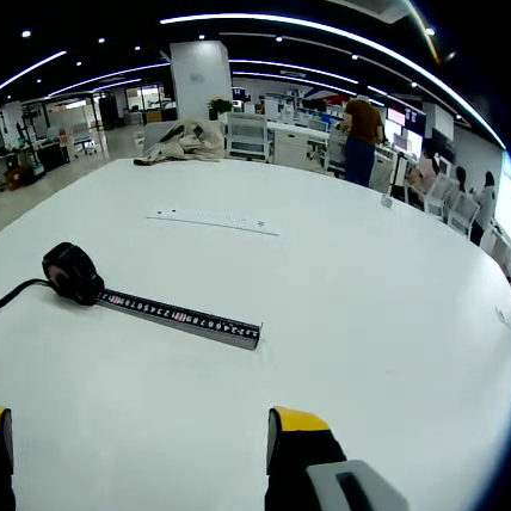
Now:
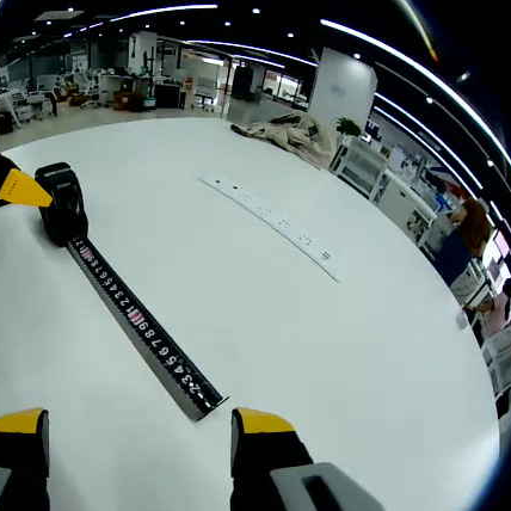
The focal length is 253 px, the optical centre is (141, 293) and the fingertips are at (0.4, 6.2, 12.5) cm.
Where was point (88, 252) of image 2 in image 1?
[117, 298]
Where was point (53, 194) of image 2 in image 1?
[73, 268]
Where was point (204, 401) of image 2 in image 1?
[252, 333]
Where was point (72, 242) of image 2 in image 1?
[99, 298]
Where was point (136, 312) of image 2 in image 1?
[178, 314]
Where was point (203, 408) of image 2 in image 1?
[253, 337]
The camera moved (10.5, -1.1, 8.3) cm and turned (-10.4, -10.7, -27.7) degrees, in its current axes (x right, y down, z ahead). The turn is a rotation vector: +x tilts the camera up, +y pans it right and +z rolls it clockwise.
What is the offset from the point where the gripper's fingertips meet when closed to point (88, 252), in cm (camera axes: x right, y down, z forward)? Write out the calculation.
In image 1: (117, 298)
Lens distortion: small
With the camera's turn undone = (117, 298) rotated by (10.4, 10.7, 27.7) degrees = (174, 253)
Parallax in x = 174 − 88 = 86 px
Pixels from centre = 174 − 141 = 33 px
Depth = (focal length × move right − pixels from centre × move ahead) / parallax = (253 × 10.5 − 33 × 8.3) / 86 = (2656.5 − 273.9) / 86 = 2382.6 / 86 = 27.7 cm
Right of the camera ≈ -6.0 cm
Down from the camera ≈ -4.6 cm
Offset = (right, down, depth) − fingertips = (-6.0, -4.6, 27.7) − (0.4, 6.2, 12.5) = (-6.4, -10.8, 15.2) cm
Is that point where the fingertips would close? no
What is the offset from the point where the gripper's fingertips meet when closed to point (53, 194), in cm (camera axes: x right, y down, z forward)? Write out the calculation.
In image 1: (73, 268)
Lens distortion: too large to triangulate
Depth by eye ≈ 24.6 cm
Right of the camera ≈ -9.6 cm
Down from the camera ≈ -10.7 cm
Offset = (right, down, depth) − fingertips = (-9.6, -10.7, 24.6) − (0.4, 6.2, 12.5) = (-10.0, -16.9, 12.1) cm
Is that point where the fingertips would close? no
